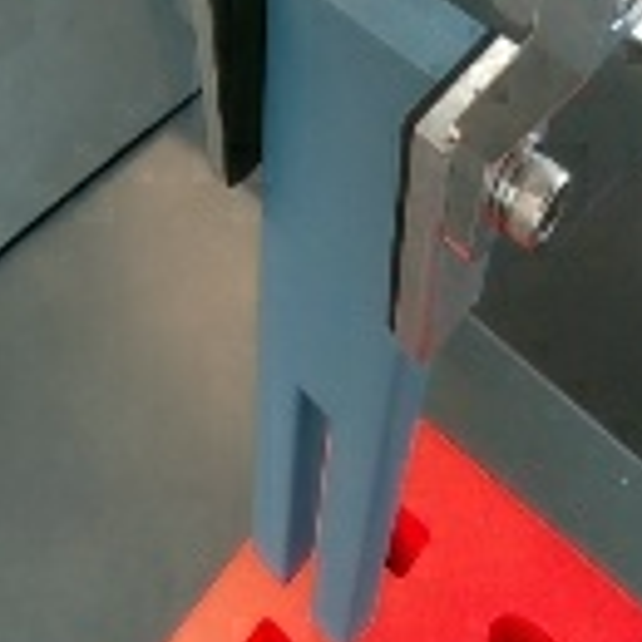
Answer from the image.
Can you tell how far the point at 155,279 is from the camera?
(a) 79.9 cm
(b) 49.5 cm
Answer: (b)
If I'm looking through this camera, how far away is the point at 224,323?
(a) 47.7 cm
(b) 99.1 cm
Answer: (a)
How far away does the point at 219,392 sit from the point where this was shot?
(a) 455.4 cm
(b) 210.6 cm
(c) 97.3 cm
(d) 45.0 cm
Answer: (d)
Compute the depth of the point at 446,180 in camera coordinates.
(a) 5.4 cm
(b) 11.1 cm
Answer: (b)
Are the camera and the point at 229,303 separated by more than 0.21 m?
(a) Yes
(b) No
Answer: (a)
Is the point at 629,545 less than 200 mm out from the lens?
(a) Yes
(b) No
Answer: (b)
